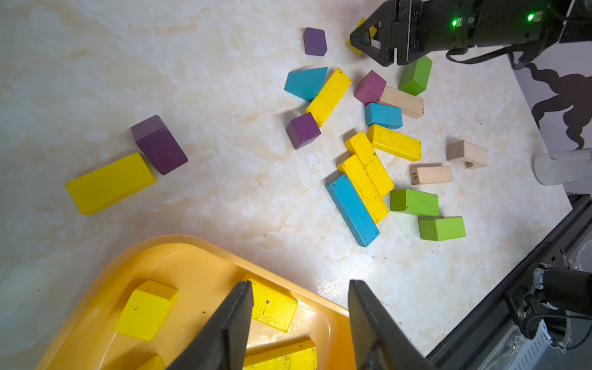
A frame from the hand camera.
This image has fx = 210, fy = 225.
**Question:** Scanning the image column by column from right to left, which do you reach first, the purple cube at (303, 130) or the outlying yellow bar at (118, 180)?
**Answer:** the purple cube

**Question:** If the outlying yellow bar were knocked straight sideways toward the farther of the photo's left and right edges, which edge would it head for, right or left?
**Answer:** right

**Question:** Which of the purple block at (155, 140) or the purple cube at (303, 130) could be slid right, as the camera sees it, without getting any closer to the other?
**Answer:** the purple cube

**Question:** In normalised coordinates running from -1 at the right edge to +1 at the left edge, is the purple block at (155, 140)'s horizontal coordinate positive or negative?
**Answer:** positive

